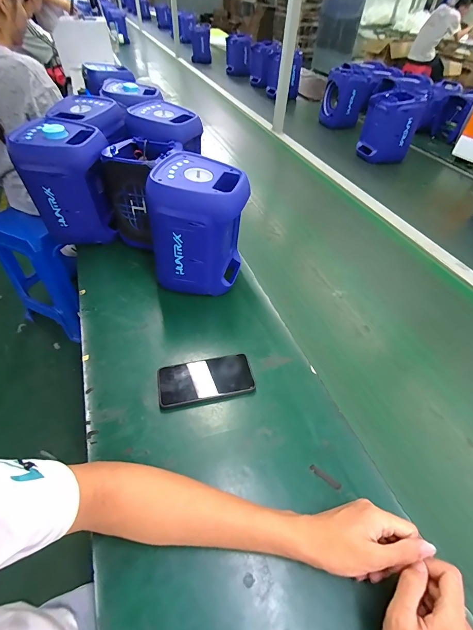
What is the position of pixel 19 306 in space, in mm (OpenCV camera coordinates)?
(-1218, -49, 1640)

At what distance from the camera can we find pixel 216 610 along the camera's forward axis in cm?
33.7

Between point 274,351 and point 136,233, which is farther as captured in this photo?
point 136,233

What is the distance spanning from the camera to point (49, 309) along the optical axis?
4.618ft

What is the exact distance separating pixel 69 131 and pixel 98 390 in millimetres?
577

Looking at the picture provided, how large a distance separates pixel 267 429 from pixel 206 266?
1.069 feet

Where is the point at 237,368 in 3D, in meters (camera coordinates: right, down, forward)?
(0.001, 0.096, 0.531)

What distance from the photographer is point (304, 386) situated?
529 millimetres

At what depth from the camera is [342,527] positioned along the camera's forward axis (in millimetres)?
341

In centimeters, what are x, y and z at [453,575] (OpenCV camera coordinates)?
(22.7, 27.2, 31.1)

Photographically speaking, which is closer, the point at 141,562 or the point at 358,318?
the point at 141,562

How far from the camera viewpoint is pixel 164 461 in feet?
1.444

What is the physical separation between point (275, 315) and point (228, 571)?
42.7 centimetres

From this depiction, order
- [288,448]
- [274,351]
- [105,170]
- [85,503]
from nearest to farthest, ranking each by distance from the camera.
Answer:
[85,503] → [288,448] → [274,351] → [105,170]

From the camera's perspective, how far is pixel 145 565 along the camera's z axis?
1.175ft

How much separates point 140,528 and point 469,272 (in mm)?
905

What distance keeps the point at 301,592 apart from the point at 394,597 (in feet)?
0.343

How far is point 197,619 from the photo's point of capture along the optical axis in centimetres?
33.3

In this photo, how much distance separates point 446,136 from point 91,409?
1.927 meters

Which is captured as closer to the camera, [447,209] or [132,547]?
[132,547]

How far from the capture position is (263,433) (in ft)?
1.553

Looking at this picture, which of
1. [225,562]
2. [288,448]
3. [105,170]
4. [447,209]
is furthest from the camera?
[447,209]

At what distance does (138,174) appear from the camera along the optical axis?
630mm
